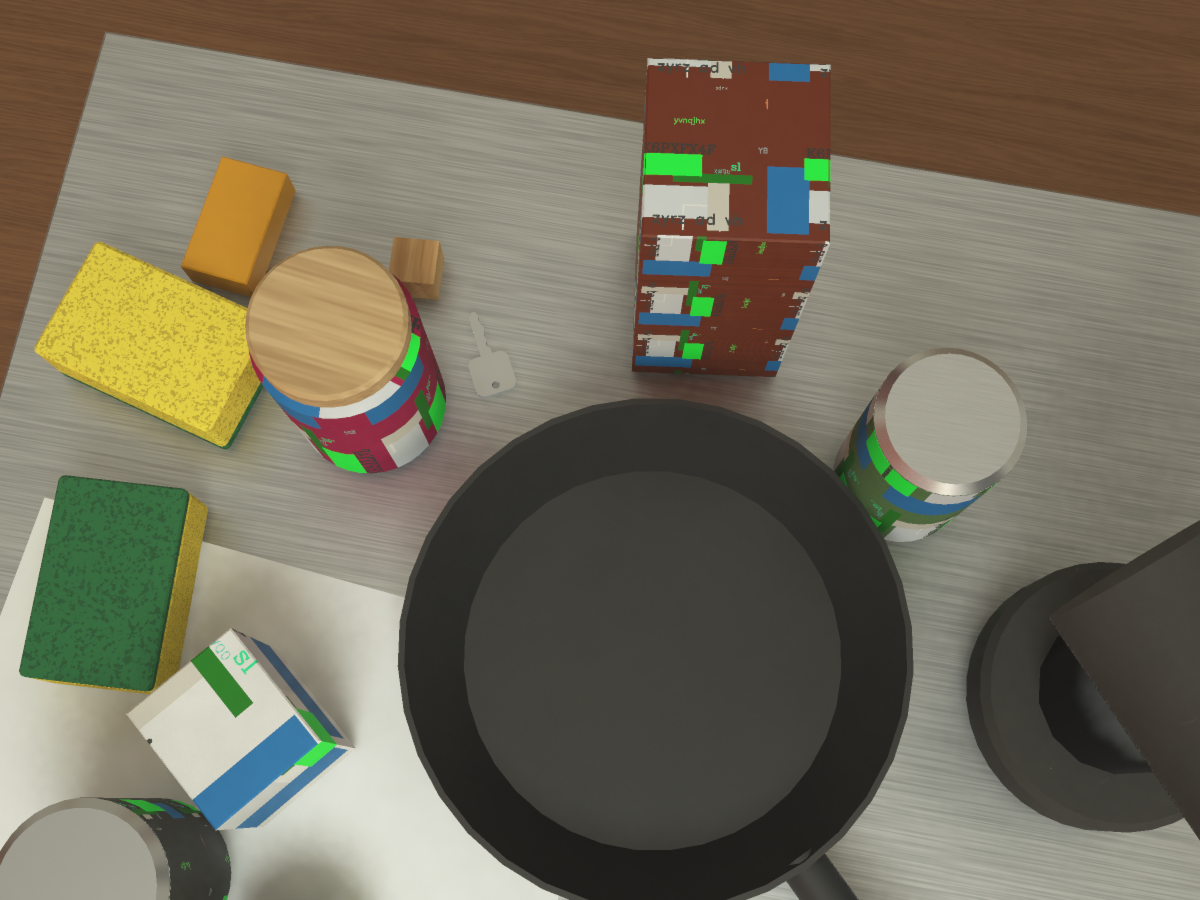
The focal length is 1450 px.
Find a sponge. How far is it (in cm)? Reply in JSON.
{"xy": [154, 345], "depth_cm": 71.5}
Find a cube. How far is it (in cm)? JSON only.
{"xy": [418, 266], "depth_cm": 74.3}
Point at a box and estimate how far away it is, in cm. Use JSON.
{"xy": [240, 732], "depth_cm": 62.0}
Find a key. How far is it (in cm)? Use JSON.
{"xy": [489, 365], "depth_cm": 75.1}
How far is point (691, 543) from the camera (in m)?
0.728
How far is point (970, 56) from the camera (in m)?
1.742
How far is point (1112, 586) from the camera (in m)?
0.528
